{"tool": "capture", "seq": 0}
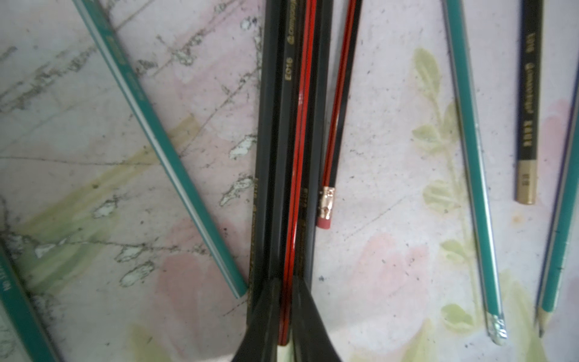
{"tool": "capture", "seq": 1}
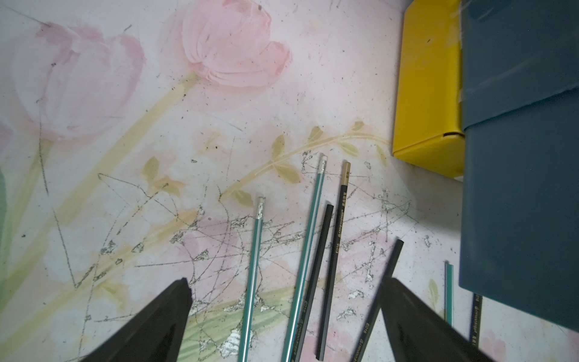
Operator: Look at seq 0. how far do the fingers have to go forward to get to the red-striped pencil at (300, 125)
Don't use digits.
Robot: Three centimetres
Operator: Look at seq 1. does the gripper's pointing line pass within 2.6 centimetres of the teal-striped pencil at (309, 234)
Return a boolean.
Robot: False
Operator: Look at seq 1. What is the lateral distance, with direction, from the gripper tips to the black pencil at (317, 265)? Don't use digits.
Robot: Right: three centimetres
